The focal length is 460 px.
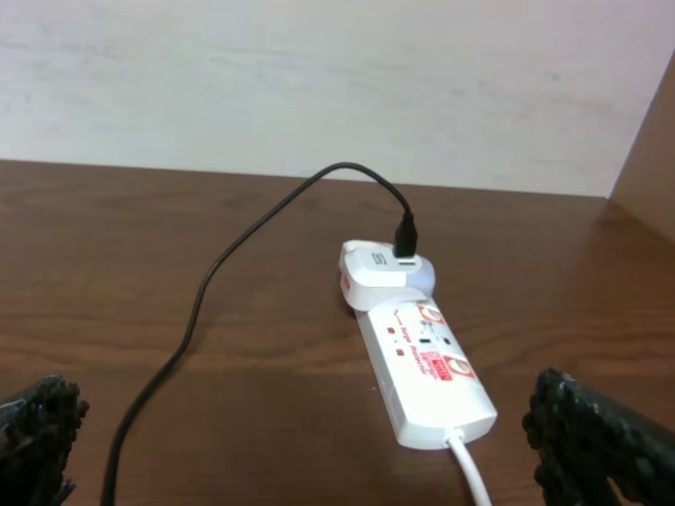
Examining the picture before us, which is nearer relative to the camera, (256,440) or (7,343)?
(256,440)

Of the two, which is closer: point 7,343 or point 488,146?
point 7,343

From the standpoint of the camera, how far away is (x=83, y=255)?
0.398m

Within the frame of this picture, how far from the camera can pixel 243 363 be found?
320 mm

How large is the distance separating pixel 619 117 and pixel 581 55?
11.4 cm

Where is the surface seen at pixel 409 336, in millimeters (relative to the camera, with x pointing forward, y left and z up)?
(330, -50, -59)

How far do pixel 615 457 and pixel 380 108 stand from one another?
1.855 ft

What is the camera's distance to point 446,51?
572mm

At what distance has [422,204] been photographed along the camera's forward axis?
60.0 centimetres

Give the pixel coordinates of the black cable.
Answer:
(198,304)

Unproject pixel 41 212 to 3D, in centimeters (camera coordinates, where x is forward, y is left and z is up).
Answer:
(44.9, 31.1, 4.2)

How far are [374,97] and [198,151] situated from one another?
23.6 centimetres

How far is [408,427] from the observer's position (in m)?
0.277

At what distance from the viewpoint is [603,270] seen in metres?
0.519

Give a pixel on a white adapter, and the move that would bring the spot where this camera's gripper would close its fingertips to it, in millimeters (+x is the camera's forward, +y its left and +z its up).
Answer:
(378, 271), offset (253, -40, 20)

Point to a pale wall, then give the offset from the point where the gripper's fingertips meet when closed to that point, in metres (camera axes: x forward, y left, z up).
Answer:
(269, 85), offset (0.459, 0.075, 0.241)

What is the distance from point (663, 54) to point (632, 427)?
723 millimetres

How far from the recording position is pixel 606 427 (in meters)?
0.076

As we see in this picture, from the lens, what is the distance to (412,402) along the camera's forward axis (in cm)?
28.5

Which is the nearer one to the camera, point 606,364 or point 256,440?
point 256,440
